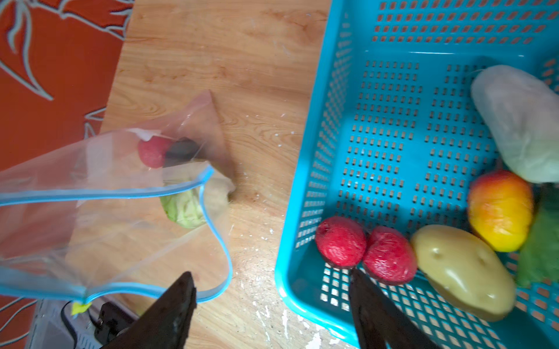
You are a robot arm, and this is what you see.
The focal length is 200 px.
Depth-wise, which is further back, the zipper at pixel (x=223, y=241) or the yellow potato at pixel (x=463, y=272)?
The zipper
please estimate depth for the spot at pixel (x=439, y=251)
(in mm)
208mm
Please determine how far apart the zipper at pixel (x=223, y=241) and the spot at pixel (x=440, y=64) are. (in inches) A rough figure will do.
16in
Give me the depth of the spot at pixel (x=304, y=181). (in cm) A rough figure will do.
20cm
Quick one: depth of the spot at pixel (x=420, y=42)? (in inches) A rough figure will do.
10in
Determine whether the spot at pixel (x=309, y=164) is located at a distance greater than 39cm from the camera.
No
